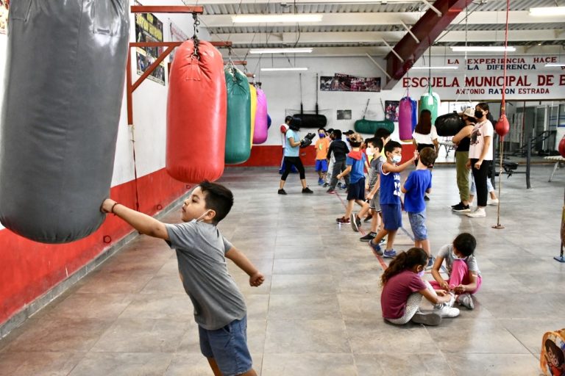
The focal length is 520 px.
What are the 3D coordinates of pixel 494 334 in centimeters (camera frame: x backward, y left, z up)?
(-360, -146, -102)

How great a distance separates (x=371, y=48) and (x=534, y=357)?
14.3 m

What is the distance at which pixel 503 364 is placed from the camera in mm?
3156

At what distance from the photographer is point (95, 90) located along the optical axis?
2.05 m

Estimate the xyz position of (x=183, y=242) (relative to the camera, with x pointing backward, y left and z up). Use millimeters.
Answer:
(-2322, 442, -245)

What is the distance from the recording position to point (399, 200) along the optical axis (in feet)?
17.3

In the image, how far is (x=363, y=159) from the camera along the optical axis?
24.1 feet

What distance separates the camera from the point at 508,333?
11.9 feet

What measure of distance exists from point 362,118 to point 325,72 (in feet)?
6.29

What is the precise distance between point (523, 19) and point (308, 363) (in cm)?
1143

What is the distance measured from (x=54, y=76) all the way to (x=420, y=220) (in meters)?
3.77

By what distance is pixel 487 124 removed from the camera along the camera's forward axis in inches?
298

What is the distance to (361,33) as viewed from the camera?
14625 mm

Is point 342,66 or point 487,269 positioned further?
point 342,66

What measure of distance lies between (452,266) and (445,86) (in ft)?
45.1

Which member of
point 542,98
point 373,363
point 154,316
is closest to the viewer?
point 373,363

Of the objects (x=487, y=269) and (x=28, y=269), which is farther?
(x=487, y=269)

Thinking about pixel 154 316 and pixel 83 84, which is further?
pixel 154 316

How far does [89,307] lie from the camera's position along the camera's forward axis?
423cm

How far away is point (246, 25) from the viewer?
529 inches

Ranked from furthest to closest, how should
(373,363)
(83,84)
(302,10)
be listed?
(302,10) > (373,363) > (83,84)

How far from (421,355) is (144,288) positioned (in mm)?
2549

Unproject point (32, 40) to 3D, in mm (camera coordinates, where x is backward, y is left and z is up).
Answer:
(-1958, 940, 555)
